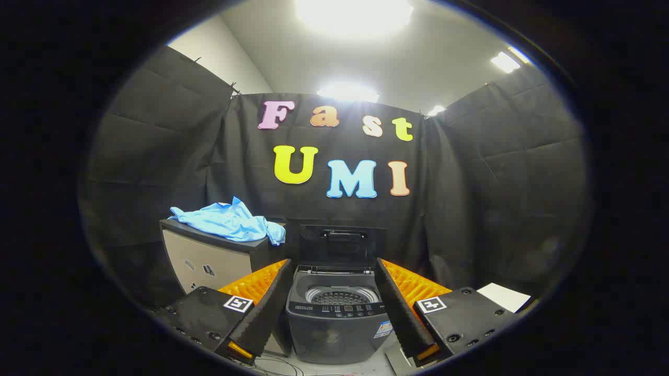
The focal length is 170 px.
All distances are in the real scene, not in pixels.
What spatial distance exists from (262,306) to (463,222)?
1137 mm

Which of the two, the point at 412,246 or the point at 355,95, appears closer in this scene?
the point at 412,246

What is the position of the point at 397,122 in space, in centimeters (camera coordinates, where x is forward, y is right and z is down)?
(130.3, 50.6, -72.3)

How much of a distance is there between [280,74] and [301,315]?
321.5 cm

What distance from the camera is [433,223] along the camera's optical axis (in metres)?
1.05

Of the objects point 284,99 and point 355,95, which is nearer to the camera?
point 284,99

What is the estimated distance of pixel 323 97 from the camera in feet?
4.11

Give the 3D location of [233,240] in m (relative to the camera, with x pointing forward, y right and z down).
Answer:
(0.341, -0.253, 0.124)

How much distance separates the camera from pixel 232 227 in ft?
1.23

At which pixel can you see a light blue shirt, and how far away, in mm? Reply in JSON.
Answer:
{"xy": [229, 222], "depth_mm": 394}

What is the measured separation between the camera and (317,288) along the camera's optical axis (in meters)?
0.58

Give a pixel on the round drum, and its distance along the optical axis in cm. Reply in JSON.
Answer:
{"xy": [342, 296], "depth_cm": 58.1}

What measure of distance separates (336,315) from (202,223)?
489 mm

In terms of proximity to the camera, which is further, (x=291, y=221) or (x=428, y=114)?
(x=428, y=114)

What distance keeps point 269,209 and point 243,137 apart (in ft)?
2.11

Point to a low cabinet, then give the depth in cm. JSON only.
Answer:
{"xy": [208, 258], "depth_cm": 32.1}

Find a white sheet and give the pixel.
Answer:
[504,296]

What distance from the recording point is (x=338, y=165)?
3.869 feet

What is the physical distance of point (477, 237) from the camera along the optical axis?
0.74m

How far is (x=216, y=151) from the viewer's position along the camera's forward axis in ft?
3.12

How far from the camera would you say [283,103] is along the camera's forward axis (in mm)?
1169

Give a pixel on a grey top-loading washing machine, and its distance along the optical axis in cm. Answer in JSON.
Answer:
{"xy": [337, 318], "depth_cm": 35.9}
